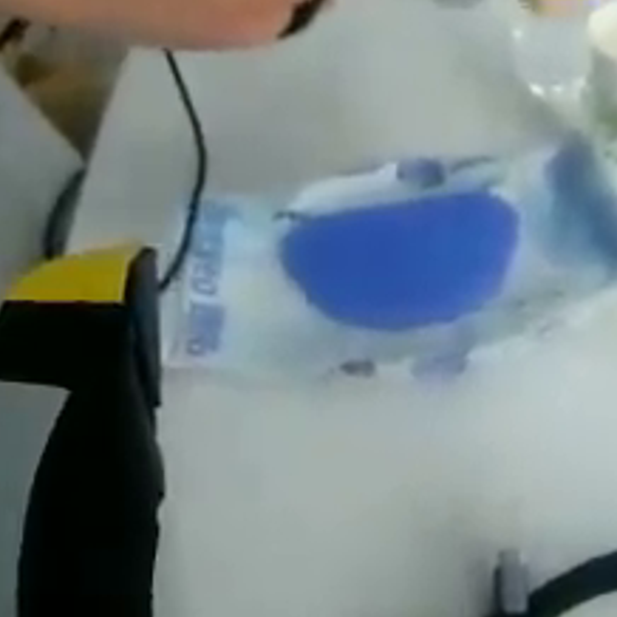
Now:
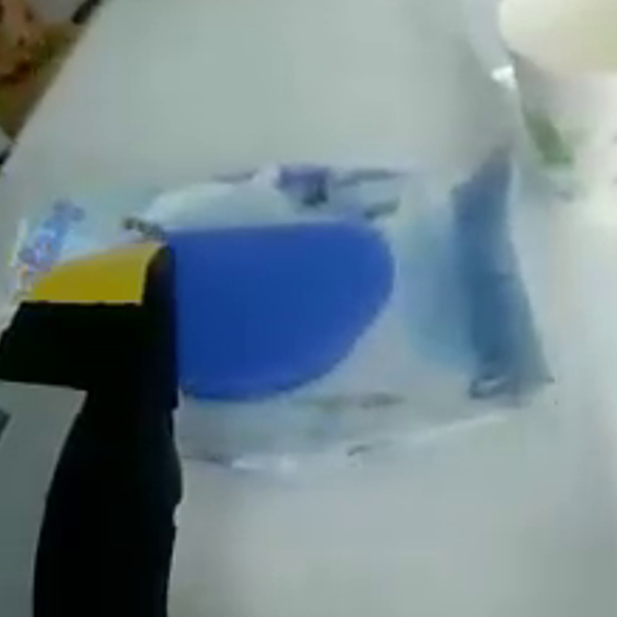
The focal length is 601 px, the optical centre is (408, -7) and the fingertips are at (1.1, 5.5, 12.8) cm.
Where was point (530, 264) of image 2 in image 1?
out of view
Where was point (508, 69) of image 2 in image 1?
[561, 80]
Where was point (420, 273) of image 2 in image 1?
[537, 219]
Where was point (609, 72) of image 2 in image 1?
out of view
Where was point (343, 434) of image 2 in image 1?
[530, 321]
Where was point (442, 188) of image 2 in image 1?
[537, 164]
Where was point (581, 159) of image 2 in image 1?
out of view
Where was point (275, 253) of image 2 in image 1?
[414, 220]
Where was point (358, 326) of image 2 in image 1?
[499, 262]
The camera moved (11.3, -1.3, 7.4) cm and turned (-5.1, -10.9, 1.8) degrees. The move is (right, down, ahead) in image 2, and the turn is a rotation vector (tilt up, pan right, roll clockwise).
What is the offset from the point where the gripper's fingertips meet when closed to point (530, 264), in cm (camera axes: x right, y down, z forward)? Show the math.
Same point in image 1: out of view, so can't triangulate
Depth ≈ 19.2 cm
Right of the camera ≈ 4.3 cm
Down from the camera ≈ 9.5 cm
Offset = (right, down, depth) - fingertips = (4.3, 9.5, 19.2) - (1.1, 5.5, 12.8) = (3.2, 4.0, 6.4) cm
Would the fingertips close on that exact spot? no
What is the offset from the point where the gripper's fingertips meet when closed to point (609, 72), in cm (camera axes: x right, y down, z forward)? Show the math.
Same point in image 1: out of view, so can't triangulate
Depth ≈ 15.7 cm
Right of the camera ≈ 5.5 cm
Down from the camera ≈ 2.1 cm
Offset = (right, down, depth) - fingertips = (5.5, 2.1, 15.7) - (1.1, 5.5, 12.8) = (4.4, -3.4, 2.9) cm
Would the fingertips close on that exact spot? no
